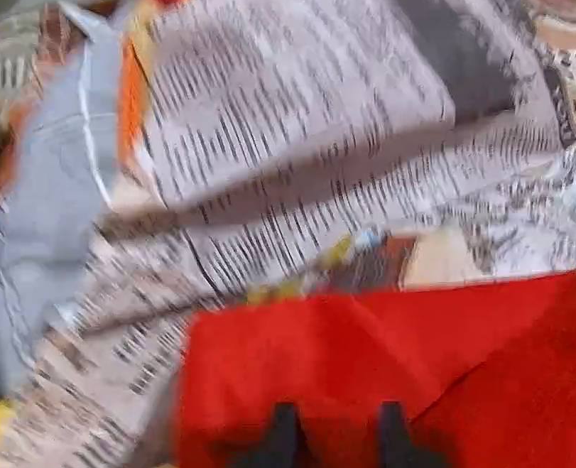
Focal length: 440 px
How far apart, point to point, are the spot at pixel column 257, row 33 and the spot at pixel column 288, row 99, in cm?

roughly 4.2 cm

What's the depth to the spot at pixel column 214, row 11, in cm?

roughly 21.1 cm

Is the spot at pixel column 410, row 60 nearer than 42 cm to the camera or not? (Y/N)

Y

